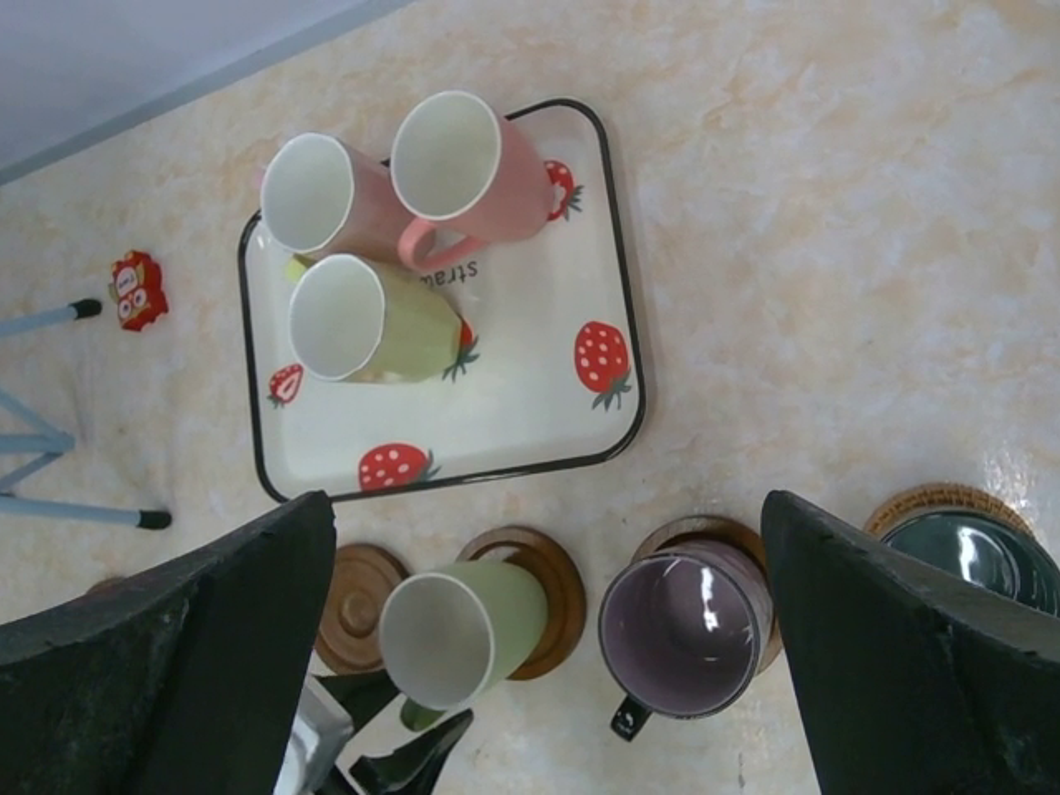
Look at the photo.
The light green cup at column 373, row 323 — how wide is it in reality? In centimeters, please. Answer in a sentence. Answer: Side to side, the width of the light green cup at column 373, row 323 is about 8 cm.
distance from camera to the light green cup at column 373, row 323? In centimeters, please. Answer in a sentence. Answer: The z-distance from the camera to the light green cup at column 373, row 323 is 47 cm.
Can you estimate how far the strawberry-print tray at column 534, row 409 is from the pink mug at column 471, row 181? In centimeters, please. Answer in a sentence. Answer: From the pink mug at column 471, row 181 to the strawberry-print tray at column 534, row 409 it is 17 cm.
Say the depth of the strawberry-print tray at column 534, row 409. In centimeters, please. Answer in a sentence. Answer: The strawberry-print tray at column 534, row 409 is at a depth of 53 cm.
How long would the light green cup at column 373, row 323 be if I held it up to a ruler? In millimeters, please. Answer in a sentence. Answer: Tip to tip, the light green cup at column 373, row 323 measures about 119 mm.
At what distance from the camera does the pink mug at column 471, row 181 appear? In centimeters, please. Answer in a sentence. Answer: Looking through the camera, the pink mug at column 471, row 181 is about 48 cm away.
